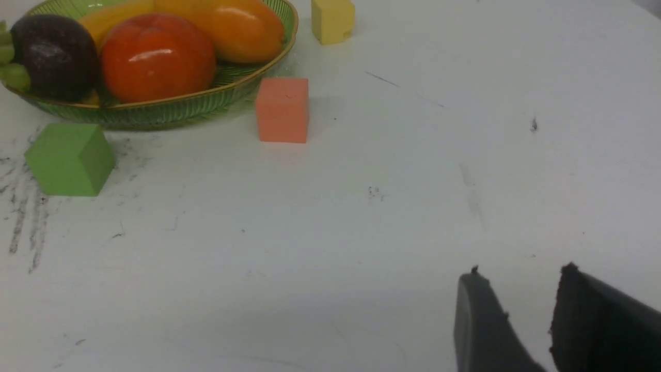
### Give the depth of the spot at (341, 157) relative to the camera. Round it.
35 cm

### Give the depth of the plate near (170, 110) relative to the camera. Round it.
34 cm

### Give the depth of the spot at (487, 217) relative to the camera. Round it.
30 cm

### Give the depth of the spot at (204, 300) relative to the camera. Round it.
26 cm

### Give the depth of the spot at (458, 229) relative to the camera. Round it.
30 cm

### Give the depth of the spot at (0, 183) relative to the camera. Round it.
32 cm

